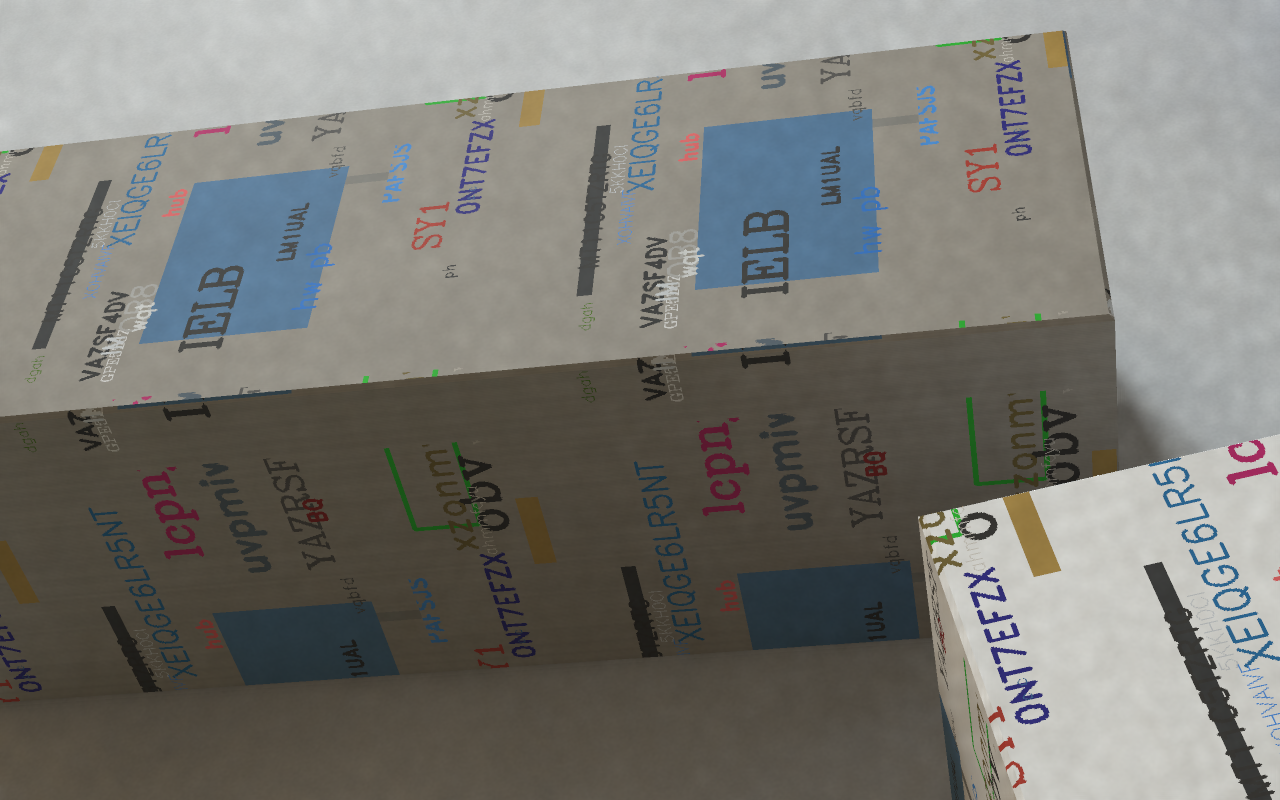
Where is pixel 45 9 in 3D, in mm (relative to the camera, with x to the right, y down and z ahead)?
(-168, -110, 591)

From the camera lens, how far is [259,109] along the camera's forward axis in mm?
534

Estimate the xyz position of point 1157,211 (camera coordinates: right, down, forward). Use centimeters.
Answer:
(11.0, -4.0, 44.3)

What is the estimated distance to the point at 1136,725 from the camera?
0.252m

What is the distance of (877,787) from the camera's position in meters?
0.348

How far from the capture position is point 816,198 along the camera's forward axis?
1.147 feet

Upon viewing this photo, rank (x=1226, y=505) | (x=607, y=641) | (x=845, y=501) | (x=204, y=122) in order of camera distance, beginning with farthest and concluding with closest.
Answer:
(x=204, y=122) > (x=607, y=641) > (x=845, y=501) > (x=1226, y=505)

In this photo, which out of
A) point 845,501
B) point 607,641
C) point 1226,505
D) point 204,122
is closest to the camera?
point 1226,505

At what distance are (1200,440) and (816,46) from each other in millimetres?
163

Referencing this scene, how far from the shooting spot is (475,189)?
0.368m

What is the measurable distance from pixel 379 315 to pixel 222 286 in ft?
0.105

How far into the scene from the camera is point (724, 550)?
1.168 feet

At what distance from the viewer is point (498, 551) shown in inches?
14.14

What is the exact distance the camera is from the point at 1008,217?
1.106 ft

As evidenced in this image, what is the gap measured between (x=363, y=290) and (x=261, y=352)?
0.020 meters

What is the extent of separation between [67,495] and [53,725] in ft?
0.189

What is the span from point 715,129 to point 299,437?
9.1cm

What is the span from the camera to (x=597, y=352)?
33.0cm

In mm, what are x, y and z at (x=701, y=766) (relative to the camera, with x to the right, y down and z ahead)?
(11, 63, 358)

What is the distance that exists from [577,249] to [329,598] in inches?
3.05

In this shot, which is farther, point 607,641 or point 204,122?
point 204,122

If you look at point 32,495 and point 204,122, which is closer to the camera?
point 32,495

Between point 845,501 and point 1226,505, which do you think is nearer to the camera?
point 1226,505
